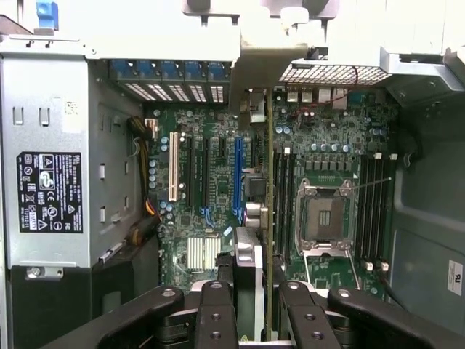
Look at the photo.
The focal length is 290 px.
- What's the actual width across the black label located at <49, 193> (centimeters)?
- ~5.0 centimetres
- Need the closer of the CPU socket located at <324, 217> and the black label located at <49, 193> to the camera.
- the black label
